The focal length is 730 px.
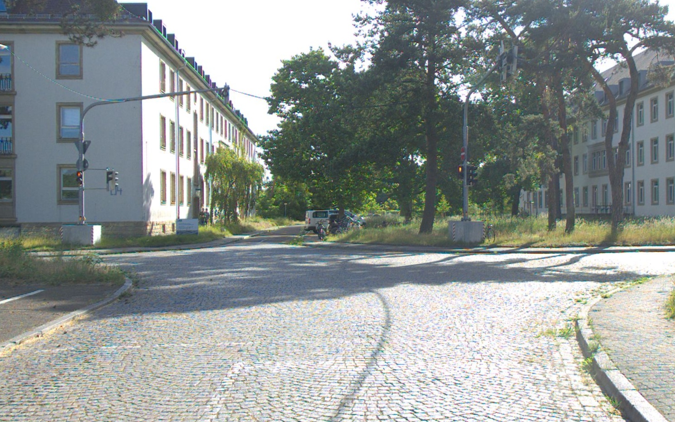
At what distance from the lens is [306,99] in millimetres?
52633

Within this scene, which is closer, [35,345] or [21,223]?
[35,345]

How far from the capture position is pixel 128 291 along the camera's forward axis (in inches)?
574

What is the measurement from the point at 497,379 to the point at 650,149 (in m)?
64.1

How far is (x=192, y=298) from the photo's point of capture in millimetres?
13656

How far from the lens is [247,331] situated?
9.71 m

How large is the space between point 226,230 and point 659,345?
45.9m

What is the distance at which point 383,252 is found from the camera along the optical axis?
28.4m

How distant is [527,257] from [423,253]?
4.02 metres

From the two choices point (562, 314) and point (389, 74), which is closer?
point (562, 314)

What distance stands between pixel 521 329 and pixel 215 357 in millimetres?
4299

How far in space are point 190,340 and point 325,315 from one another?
2.46 m

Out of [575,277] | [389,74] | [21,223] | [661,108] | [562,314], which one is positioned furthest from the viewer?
[661,108]

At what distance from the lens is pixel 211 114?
6851 cm

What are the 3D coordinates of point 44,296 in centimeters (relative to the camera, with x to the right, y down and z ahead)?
(-541, 151, 1373)

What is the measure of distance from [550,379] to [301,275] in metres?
11.7

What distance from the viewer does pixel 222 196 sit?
6282 centimetres

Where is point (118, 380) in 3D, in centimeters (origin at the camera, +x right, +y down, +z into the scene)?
(-207, 153, 701)

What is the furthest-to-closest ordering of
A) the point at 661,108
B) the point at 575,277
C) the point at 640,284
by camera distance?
1. the point at 661,108
2. the point at 575,277
3. the point at 640,284

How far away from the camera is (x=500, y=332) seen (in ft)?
30.8

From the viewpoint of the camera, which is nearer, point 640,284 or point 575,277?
point 640,284

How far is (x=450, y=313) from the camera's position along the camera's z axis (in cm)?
1131

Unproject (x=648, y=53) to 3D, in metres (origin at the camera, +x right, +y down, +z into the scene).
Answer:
(13.01, -6.30, 30.07)
